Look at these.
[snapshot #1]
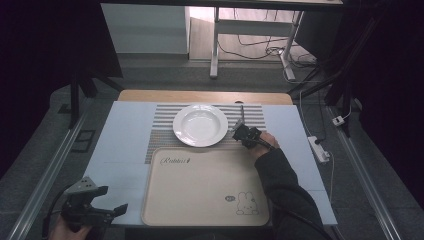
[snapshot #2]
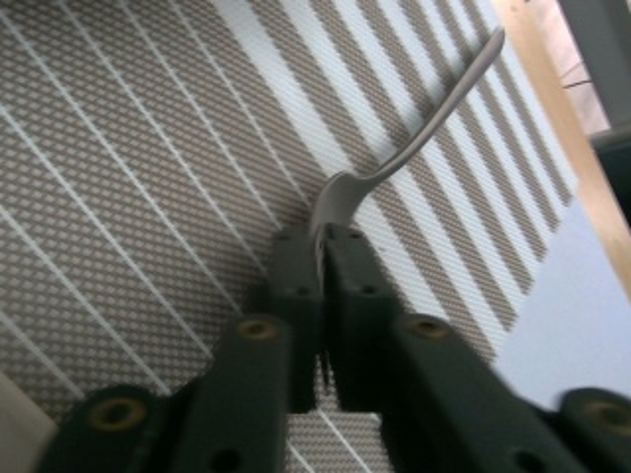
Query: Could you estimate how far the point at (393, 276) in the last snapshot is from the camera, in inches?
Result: 5.7 inches.
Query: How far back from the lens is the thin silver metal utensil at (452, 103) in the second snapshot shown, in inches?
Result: 6.8 inches.
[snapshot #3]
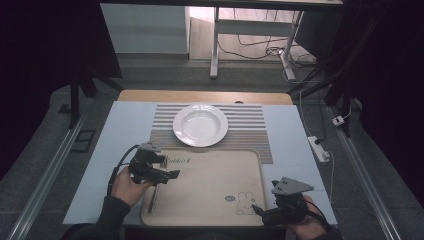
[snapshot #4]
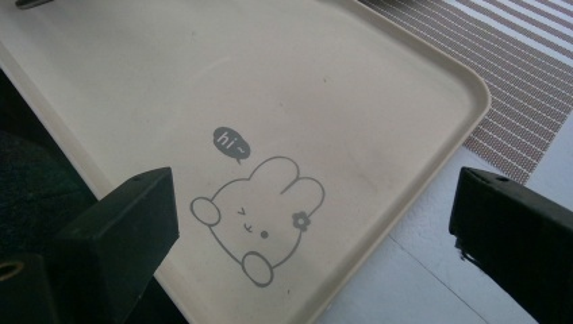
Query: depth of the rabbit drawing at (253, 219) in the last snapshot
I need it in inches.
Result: 7.1 inches.
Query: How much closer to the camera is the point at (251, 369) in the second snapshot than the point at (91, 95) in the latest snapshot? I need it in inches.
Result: 6.3 inches.
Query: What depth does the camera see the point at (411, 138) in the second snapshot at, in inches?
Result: 6.2 inches.
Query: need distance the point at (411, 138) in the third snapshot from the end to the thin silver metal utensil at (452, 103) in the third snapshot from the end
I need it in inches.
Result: 1.2 inches.
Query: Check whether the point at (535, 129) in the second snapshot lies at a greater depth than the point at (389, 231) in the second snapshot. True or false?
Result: True.
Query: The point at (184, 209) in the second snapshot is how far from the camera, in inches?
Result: 4.0 inches.
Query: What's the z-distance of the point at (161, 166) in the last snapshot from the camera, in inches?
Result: 7.7 inches.
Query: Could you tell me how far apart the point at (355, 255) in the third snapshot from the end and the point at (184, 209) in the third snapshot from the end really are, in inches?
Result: 1.7 inches.
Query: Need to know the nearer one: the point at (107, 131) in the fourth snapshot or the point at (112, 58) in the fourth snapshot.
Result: The point at (107, 131) in the fourth snapshot.
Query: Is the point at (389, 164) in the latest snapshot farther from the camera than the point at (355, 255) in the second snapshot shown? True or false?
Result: True.
